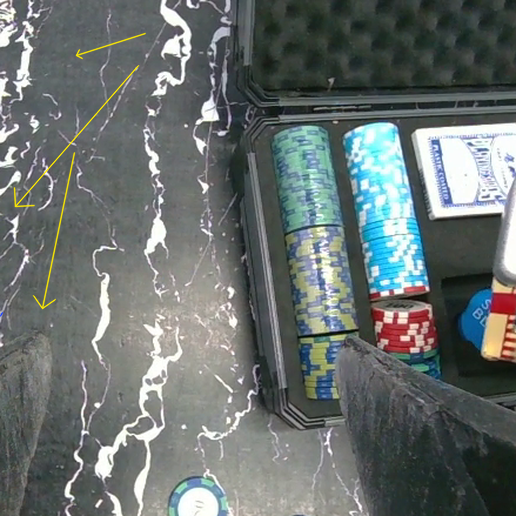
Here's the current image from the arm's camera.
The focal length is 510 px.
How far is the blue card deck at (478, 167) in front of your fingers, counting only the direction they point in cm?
20.6 cm
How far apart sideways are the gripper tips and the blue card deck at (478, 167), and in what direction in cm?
Right: 19.6 cm
